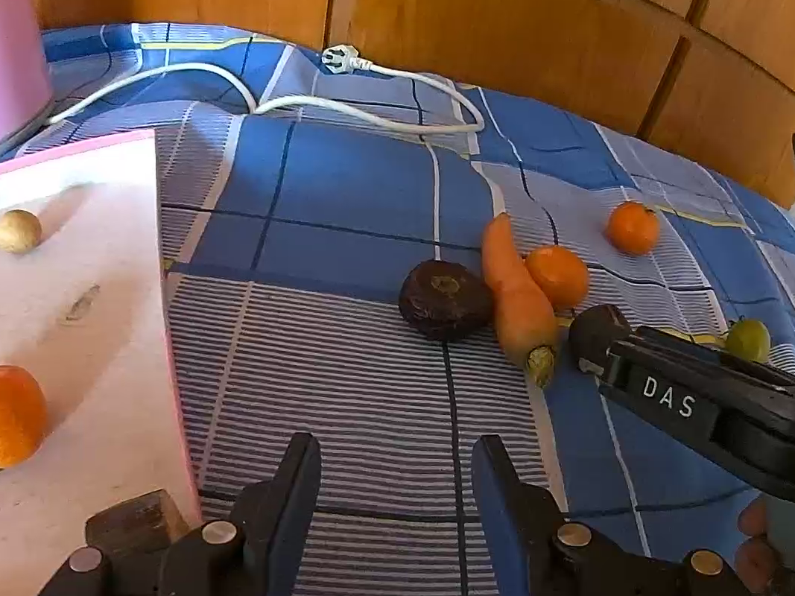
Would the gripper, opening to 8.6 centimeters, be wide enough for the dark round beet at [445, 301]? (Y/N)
Y
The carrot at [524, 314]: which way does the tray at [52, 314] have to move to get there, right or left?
Right
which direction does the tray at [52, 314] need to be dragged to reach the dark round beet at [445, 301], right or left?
Right
